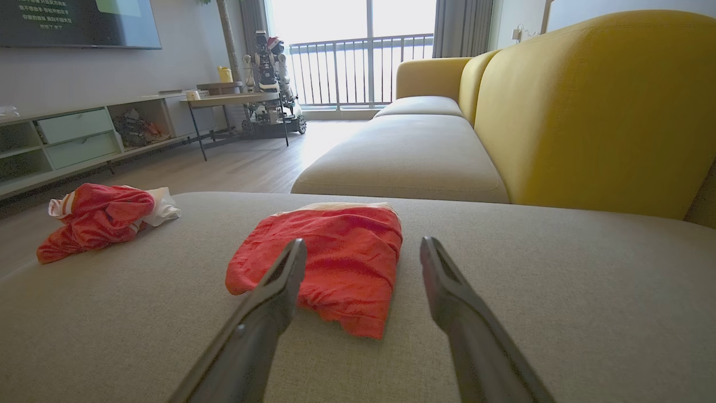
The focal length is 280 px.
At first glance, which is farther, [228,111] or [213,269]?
[228,111]

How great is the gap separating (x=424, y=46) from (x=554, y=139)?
3.664m

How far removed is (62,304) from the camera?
0.303 metres

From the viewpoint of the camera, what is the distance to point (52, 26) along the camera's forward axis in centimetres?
182.0

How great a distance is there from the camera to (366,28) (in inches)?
151.28

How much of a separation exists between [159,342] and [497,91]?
1.154m

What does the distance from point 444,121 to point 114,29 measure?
2.657 m

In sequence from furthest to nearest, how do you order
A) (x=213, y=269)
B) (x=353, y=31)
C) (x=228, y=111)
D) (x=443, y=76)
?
1. (x=353, y=31)
2. (x=228, y=111)
3. (x=443, y=76)
4. (x=213, y=269)

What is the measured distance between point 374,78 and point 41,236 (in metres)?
3.737

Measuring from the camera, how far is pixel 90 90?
7.067 feet

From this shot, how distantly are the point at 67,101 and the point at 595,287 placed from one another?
3.030m

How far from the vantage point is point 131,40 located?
7.789 feet

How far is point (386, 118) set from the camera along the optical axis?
1530 mm

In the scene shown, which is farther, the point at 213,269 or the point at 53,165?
the point at 53,165

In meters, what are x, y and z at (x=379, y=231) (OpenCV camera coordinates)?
(0.023, 0.033, 0.306)

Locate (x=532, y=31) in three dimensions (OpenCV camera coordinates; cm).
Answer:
(105.0, -102.7, 174.5)

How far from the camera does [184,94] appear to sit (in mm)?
2519

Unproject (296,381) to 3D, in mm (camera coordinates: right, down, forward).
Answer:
(-49, 141, 211)

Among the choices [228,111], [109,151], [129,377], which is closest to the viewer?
[129,377]

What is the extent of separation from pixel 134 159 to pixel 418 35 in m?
3.429

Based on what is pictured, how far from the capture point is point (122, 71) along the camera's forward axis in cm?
239.3

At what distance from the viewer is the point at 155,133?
7.979 feet
